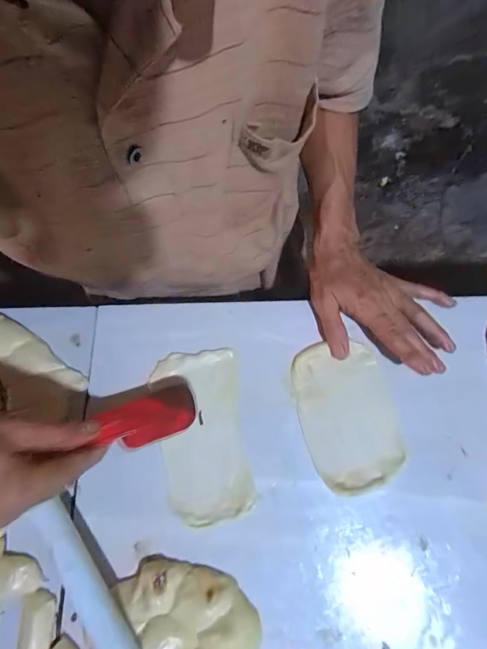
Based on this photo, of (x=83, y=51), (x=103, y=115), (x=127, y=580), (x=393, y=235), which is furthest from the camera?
(x=393, y=235)

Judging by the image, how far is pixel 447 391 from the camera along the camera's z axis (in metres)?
0.359

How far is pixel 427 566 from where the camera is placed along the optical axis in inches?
12.36

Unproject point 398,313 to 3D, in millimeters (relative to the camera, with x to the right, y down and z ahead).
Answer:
(153, -11, 353)

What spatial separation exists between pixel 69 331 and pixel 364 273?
0.328 meters

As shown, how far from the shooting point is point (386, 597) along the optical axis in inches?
12.20

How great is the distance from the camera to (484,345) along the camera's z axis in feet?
1.198

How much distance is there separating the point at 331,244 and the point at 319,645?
367 mm

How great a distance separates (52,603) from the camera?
31.9cm

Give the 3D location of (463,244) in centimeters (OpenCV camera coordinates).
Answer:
(59.6, -21.8, 96.6)

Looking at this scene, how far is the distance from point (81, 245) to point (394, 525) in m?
0.379

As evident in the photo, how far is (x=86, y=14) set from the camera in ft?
0.541

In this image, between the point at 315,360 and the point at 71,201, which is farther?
the point at 315,360

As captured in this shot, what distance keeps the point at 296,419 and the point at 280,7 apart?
0.324 m

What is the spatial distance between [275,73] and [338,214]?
0.161m

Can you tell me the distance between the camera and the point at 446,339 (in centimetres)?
34.6

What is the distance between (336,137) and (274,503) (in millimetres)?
366

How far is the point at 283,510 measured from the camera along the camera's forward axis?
335mm

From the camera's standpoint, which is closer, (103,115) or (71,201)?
(103,115)

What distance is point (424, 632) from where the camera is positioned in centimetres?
30.0

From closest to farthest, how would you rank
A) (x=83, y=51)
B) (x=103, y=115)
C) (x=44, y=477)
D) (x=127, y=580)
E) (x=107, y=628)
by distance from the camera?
(x=83, y=51), (x=103, y=115), (x=44, y=477), (x=107, y=628), (x=127, y=580)

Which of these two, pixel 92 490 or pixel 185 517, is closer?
pixel 185 517

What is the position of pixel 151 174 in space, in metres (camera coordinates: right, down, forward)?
(-0.069, -0.112, 0.266)
